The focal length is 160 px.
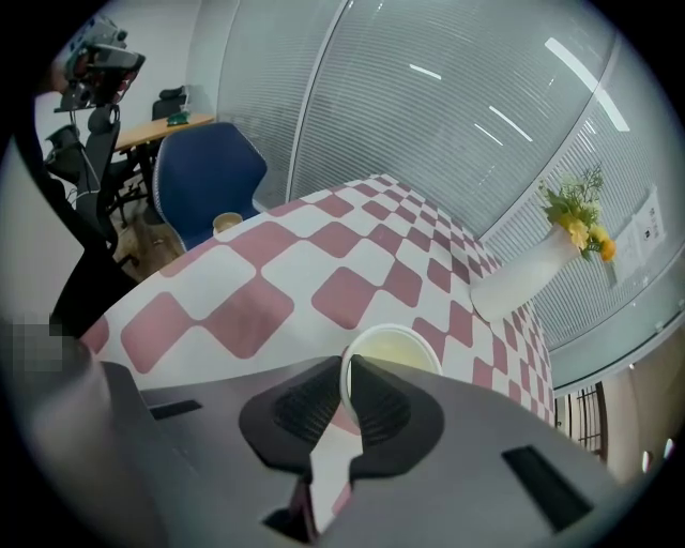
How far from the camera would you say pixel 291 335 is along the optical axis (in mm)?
165

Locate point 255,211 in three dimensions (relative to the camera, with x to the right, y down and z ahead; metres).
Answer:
(-0.449, -0.325, 0.717)

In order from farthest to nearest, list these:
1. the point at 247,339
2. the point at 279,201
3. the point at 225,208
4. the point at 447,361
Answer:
the point at 279,201 > the point at 225,208 > the point at 447,361 > the point at 247,339

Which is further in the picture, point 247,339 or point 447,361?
point 447,361

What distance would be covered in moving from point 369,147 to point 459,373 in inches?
36.03

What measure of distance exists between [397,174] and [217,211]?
83.2 cm

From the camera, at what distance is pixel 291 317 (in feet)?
0.58

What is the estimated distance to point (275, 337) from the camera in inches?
6.17

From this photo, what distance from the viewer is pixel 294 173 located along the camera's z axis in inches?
37.42

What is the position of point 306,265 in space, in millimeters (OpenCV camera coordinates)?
(-54, -15, 224)

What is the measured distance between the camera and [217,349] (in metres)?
0.13

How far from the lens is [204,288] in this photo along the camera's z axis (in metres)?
0.15

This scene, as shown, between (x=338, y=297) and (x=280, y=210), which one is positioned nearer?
(x=338, y=297)

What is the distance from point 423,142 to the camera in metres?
0.55

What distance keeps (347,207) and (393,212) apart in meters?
0.16

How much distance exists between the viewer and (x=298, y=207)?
0.958ft

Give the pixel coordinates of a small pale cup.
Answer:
[398,349]

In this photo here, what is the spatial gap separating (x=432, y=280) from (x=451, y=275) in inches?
3.60
